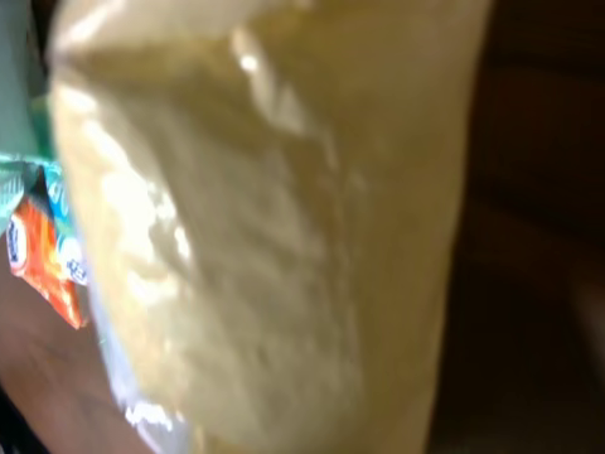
the spot at pixel 156,361 range from camera (centimetres):
8.1
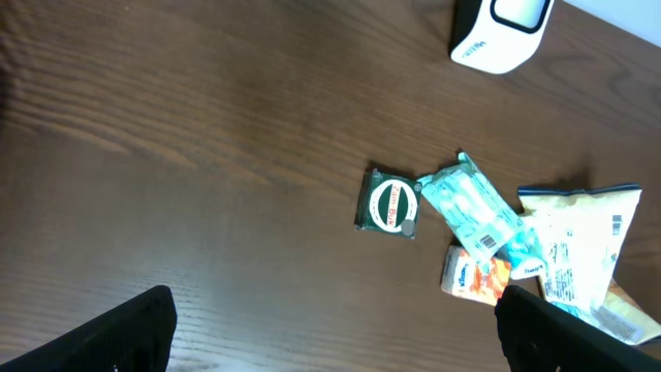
the spot at pixel 221,80 range from camera (centimetres):
33.7
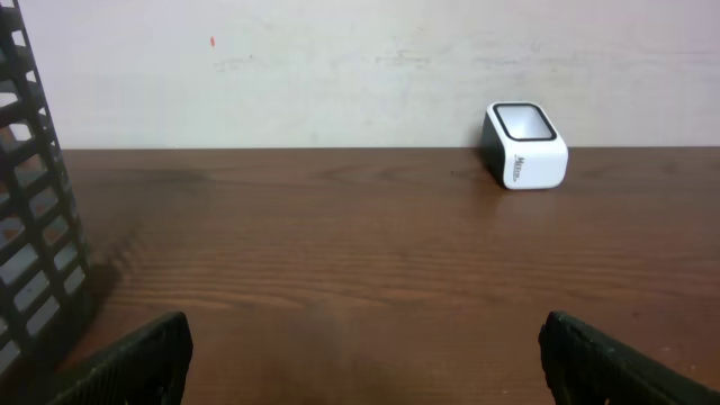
the spot at pixel 583,17 range from camera (centimetres):
52.2
